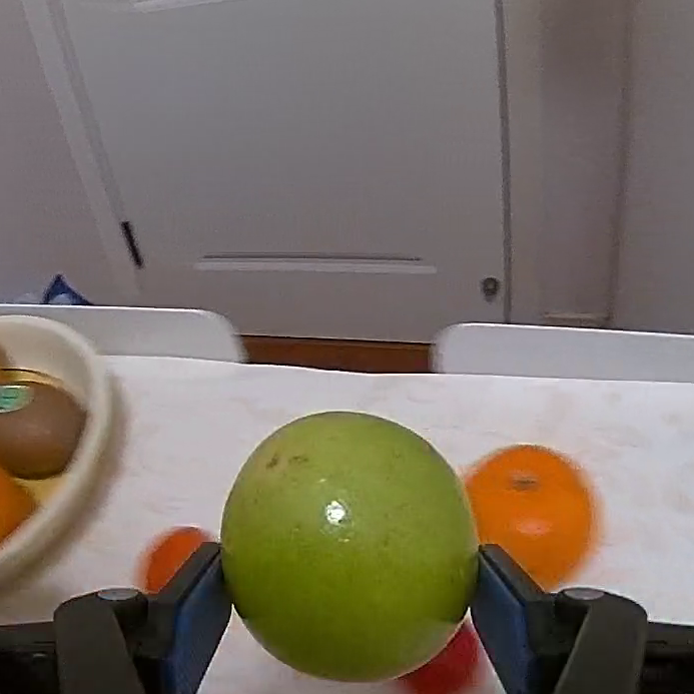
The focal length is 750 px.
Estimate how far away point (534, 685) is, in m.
0.097
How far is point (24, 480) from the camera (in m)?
0.349
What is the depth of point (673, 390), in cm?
33.4
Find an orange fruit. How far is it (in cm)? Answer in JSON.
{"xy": [532, 501], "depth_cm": 26.2}
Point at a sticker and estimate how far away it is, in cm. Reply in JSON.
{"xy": [9, 397], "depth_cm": 33.8}
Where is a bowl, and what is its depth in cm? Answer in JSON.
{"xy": [42, 352], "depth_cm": 39.6}
